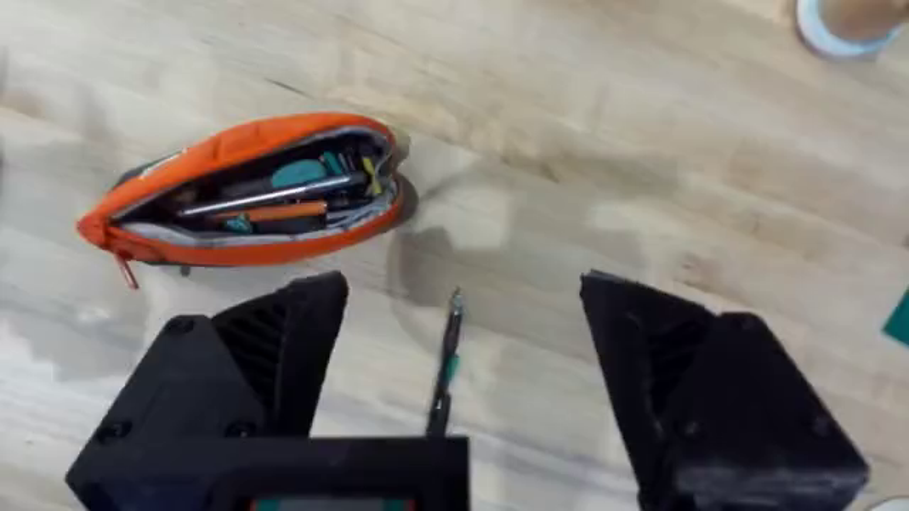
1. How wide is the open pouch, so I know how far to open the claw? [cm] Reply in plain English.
The real width of the open pouch is roughly 9.3 cm.
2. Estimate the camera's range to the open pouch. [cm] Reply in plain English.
The distance between the camera and the open pouch comes out to 39.3 cm.
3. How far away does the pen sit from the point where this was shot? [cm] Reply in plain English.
The camera is separated from the pen by 43.8 cm.
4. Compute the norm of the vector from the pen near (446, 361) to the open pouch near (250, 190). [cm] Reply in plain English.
The distance separating the pen and the open pouch is roughly 20.7 cm.
